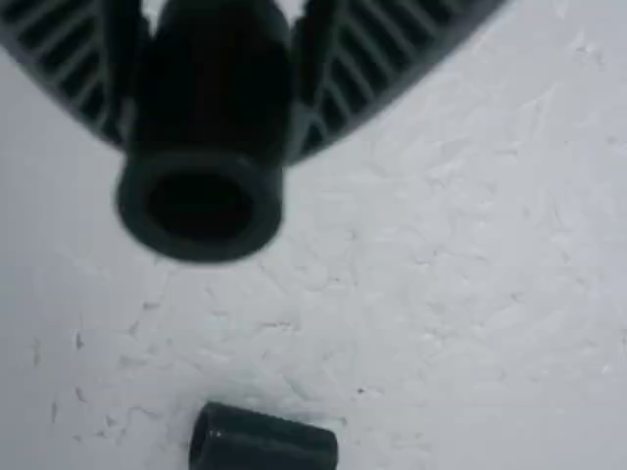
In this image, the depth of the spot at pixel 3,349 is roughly 267 mm.
